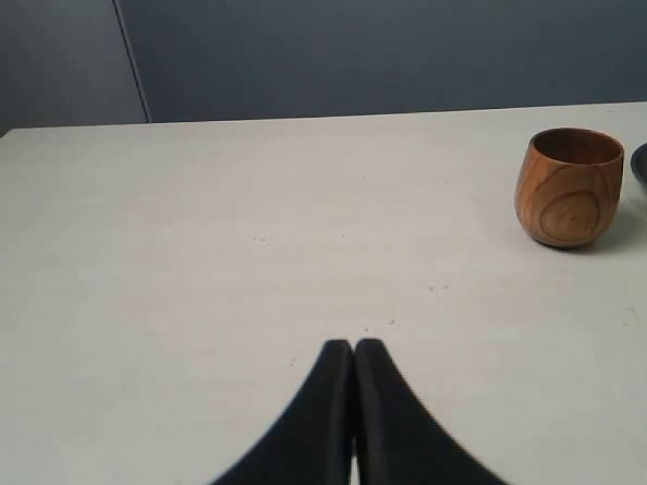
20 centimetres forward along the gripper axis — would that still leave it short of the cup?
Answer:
Yes.
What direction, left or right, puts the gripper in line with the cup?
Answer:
Right.
